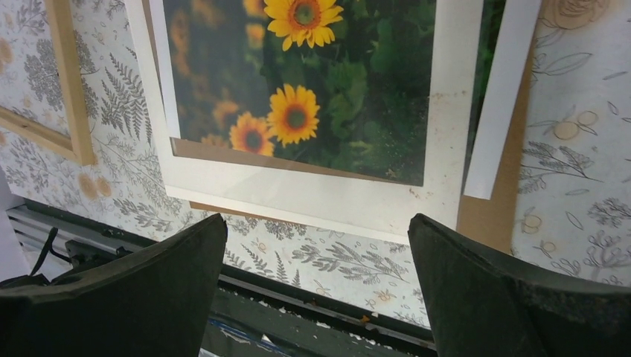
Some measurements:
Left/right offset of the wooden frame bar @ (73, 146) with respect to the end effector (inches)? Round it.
Left by 12 inches

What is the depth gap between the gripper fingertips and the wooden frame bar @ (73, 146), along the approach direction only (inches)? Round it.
8 inches

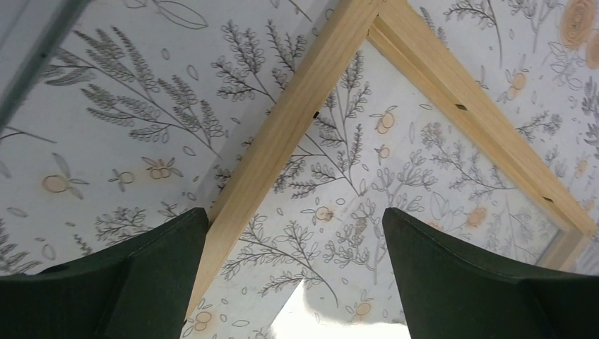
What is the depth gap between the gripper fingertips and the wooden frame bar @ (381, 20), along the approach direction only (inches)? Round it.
3 inches

